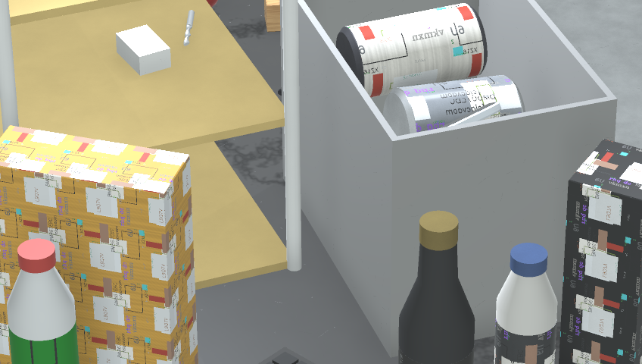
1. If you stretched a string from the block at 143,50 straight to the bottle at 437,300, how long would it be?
distance from the block at 143,50 to the bottle at 437,300 is roughly 1.5 ft
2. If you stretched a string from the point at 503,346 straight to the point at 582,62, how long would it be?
distance from the point at 503,346 to the point at 582,62 is roughly 0.9 ft
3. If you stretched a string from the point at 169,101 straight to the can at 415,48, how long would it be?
distance from the point at 169,101 to the can at 415,48 is roughly 0.7 ft
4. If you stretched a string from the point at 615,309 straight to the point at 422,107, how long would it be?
distance from the point at 615,309 to the point at 422,107 is roughly 0.8 ft
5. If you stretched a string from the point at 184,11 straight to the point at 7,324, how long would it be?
distance from the point at 184,11 to the point at 7,324 is roughly 1.3 ft
